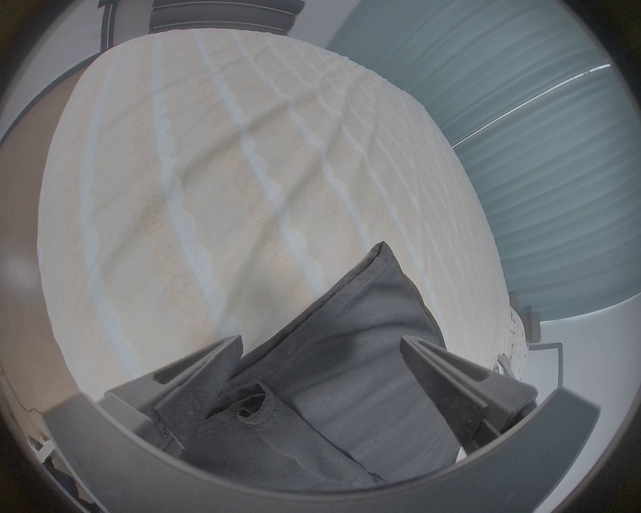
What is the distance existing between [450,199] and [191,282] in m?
0.591

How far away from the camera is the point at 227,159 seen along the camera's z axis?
5.15 inches

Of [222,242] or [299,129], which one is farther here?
[299,129]

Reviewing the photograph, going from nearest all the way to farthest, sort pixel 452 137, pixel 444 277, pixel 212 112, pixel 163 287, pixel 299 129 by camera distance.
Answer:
1. pixel 163 287
2. pixel 212 112
3. pixel 299 129
4. pixel 444 277
5. pixel 452 137

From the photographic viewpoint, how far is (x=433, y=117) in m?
0.921

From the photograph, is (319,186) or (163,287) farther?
(319,186)

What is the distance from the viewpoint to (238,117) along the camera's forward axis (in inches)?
5.62

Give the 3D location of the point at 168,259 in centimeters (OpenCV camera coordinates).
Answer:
(-10.5, 0.2, 9.6)

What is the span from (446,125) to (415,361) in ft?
5.114

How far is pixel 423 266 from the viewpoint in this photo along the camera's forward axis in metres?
0.239

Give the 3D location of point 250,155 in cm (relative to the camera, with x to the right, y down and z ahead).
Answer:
(-6.6, -9.6, 14.3)

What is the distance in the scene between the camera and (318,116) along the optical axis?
0.205 m

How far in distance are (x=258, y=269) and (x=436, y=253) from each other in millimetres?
293

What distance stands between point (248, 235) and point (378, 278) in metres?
0.132

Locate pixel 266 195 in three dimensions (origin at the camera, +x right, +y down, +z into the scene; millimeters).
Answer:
(-47, -53, 143)

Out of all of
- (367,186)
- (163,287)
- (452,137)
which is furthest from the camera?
(452,137)

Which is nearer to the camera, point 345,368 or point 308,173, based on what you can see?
point 345,368

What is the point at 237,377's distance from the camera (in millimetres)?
95

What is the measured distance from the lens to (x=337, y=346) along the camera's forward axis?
135 millimetres

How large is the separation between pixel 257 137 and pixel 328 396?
0.820ft

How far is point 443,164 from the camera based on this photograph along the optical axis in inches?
19.77

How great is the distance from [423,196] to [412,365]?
0.324 m

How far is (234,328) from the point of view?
108 millimetres
